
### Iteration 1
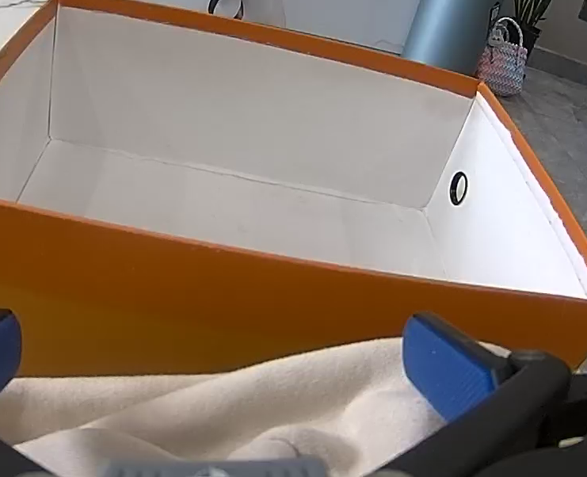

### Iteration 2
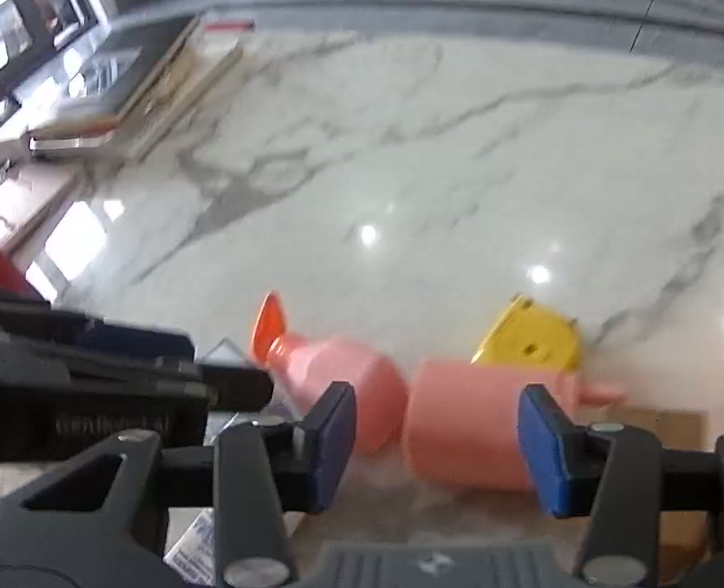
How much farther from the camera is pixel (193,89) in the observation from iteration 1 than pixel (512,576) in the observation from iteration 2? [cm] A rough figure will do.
34 centimetres
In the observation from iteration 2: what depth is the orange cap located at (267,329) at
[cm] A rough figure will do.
35 centimetres
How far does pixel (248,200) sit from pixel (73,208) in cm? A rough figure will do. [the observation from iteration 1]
12 centimetres
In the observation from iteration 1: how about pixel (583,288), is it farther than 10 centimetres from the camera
yes
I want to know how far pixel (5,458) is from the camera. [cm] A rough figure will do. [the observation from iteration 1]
6 centimetres
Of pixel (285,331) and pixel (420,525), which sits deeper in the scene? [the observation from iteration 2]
pixel (285,331)
